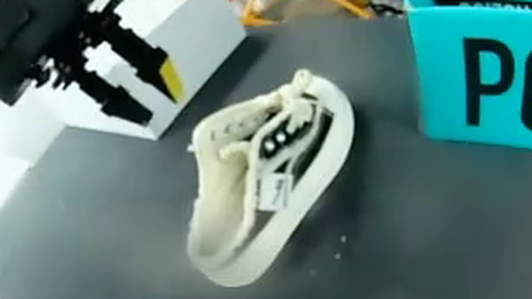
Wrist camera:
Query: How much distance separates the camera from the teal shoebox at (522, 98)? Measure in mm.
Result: 239 mm or so.
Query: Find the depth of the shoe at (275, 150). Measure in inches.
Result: Somewhere near 13.0 in.
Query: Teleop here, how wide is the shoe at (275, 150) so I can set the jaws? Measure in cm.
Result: Somewhere near 13.8 cm.
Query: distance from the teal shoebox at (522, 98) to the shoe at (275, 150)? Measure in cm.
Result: Roughly 24.2 cm in a straight line.
